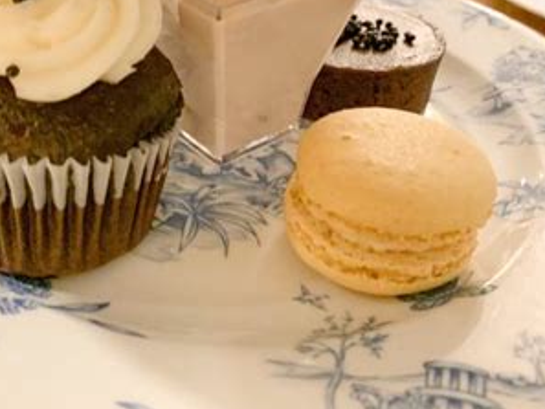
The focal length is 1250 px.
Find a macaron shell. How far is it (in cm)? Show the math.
Position in the image: (395, 173)
Edge pixels: (298, 153), (494, 195)
Apparent span = sqrt((494 - 298)^2 + (195 - 153)^2) = 200 px
Actual span: about 4.8 cm
Depth = focal length * actual span / apparent span = 1250 * 4.8 / 200 = 30.0 cm
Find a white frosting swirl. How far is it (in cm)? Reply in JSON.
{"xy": [65, 26], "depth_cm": 28.4}
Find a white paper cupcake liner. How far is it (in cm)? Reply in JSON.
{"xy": [46, 204], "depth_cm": 29.1}
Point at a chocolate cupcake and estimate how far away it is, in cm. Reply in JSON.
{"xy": [54, 110], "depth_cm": 28.3}
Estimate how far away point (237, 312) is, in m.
0.29
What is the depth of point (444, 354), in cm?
27.4
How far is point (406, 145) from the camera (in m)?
0.30
